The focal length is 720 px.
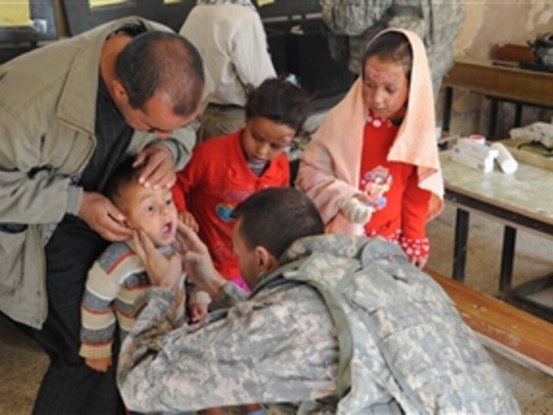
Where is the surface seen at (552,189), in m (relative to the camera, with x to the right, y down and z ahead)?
(1.19, -0.08, 3.07)

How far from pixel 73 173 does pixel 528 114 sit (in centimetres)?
630

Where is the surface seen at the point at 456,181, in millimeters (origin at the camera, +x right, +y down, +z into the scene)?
(801, -116, 3182)

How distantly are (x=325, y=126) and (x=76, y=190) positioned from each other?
1026mm

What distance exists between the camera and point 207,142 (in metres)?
2.51

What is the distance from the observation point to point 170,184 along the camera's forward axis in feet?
6.40

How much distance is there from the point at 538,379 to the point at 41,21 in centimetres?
295

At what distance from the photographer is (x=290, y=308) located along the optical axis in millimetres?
1444

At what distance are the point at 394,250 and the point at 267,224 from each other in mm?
297

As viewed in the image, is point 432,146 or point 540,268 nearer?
point 432,146

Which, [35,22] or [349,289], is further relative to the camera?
[35,22]

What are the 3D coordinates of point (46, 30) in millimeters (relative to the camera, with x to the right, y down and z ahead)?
(-1183, -912, 3702)

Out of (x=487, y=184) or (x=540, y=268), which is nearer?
(x=487, y=184)

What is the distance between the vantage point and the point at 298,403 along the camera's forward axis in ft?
5.10

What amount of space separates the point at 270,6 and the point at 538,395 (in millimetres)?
2949

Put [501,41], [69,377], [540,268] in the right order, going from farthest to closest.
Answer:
[501,41]
[540,268]
[69,377]

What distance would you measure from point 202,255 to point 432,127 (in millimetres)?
884

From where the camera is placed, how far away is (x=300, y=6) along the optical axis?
4929 mm

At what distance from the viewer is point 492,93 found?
5.79m

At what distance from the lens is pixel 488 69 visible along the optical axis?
5731 millimetres

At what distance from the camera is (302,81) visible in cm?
487

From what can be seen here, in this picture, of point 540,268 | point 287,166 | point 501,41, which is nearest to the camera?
point 287,166

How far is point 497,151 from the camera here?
3.34 metres
